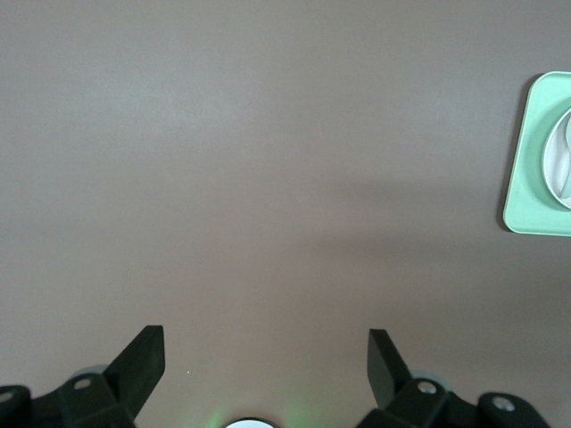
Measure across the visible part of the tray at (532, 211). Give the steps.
Real span ≈ 25.8 cm
Edges: (537, 79), (537, 234)
Span in pixels = 234 - 79 = 155 px
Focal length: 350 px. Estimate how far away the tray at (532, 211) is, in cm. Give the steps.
Distance = focal length × real span / span in pixels = 350 × 25.8 / 155 = 58.3 cm
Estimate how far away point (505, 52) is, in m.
0.546
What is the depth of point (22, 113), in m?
0.559
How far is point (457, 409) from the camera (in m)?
0.101
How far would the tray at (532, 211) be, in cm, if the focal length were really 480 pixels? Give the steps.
Distance = focal length × real span / span in pixels = 480 × 25.8 / 155 = 79.9 cm
